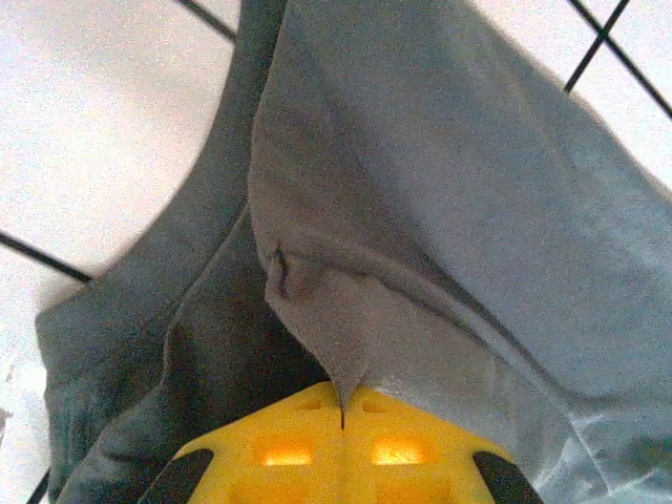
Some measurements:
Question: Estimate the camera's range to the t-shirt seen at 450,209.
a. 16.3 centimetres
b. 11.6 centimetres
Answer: a. 16.3 centimetres

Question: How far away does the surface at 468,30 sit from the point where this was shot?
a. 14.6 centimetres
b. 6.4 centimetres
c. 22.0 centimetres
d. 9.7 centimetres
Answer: a. 14.6 centimetres

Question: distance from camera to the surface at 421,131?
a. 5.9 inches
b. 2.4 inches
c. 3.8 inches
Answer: a. 5.9 inches

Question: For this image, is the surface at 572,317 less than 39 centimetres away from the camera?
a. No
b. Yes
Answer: b. Yes

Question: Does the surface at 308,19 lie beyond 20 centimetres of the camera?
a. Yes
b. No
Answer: b. No

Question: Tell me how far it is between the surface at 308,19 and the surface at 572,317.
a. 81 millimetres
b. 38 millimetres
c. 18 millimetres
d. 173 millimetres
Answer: d. 173 millimetres

